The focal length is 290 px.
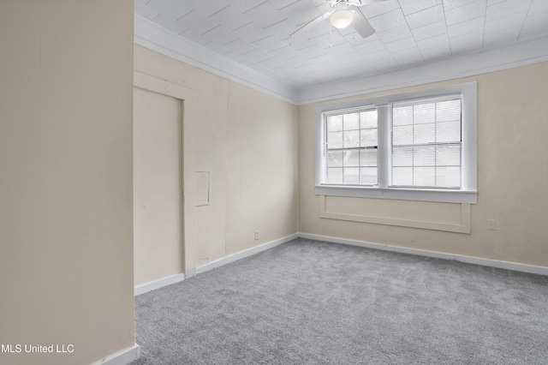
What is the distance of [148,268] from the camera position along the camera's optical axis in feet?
9.57

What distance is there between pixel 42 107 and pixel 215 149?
7.27 feet

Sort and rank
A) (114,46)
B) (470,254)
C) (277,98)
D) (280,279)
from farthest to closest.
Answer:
(277,98) → (470,254) → (280,279) → (114,46)

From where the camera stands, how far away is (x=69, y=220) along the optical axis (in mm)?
1537

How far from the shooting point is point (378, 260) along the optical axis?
3896mm

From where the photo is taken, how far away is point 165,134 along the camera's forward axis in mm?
3047

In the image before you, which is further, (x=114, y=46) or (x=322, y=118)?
(x=322, y=118)

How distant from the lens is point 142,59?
112 inches

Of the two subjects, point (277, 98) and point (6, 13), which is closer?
point (6, 13)

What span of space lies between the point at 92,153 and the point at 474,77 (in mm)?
4303

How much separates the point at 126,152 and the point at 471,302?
309cm

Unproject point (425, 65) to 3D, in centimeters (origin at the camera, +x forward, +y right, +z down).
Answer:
(395, 210, -162)

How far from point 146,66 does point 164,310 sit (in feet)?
7.67

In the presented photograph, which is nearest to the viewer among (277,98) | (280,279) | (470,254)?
(280,279)

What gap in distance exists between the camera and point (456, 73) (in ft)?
12.3

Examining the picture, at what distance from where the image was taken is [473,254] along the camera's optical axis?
12.2 feet

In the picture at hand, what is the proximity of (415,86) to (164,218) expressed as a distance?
378 cm

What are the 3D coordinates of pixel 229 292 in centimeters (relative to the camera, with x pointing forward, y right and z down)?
(283, -44, 109)

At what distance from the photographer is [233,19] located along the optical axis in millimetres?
2793

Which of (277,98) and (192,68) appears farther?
(277,98)

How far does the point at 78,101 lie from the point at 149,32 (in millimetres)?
1686

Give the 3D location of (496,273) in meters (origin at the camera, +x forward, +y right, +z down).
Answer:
(3.33, 2.59, 1.06)

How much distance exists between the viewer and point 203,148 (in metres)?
3.46
